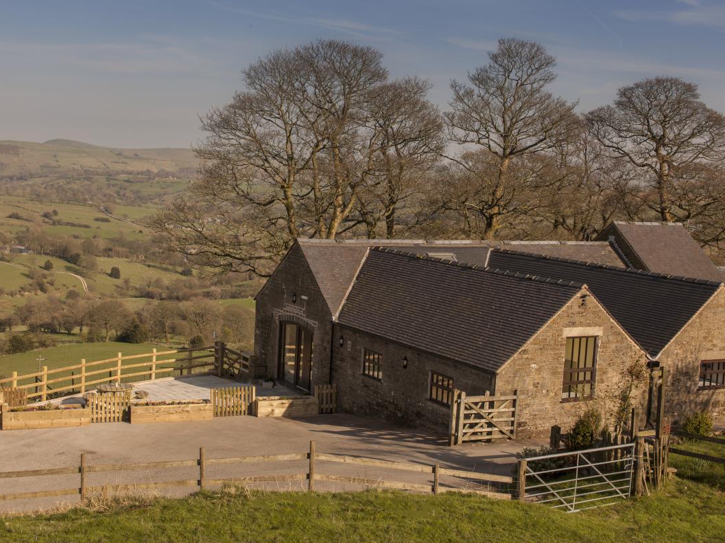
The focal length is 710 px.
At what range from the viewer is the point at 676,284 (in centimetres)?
2359

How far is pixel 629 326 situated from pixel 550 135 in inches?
768

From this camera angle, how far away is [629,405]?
20549 millimetres

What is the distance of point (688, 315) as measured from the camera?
867 inches

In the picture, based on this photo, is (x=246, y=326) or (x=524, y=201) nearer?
(x=524, y=201)

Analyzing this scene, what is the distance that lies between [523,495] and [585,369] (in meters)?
7.08

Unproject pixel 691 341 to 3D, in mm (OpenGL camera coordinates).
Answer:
(10227, -2165, -22023)

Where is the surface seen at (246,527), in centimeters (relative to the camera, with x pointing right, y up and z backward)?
(-199, -440, -1212)

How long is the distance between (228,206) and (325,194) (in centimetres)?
485

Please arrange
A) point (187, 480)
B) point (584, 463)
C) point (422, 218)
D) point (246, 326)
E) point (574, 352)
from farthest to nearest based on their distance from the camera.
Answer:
1. point (246, 326)
2. point (422, 218)
3. point (574, 352)
4. point (584, 463)
5. point (187, 480)

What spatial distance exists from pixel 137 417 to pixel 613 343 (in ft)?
47.3

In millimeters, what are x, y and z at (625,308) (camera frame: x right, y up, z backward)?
(8928, -1257, -24028)

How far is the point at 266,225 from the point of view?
3421 cm

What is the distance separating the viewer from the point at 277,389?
26.8 m

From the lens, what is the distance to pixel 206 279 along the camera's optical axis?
108 feet

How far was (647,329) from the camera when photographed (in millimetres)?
22639

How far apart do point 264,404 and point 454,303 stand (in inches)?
274

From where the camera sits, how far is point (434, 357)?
20.9 meters

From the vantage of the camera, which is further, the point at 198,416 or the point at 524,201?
the point at 524,201

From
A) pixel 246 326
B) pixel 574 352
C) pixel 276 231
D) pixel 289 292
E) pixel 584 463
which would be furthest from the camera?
pixel 246 326

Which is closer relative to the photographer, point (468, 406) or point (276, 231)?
point (468, 406)

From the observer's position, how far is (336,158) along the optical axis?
35.5m

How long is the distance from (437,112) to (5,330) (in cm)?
5182
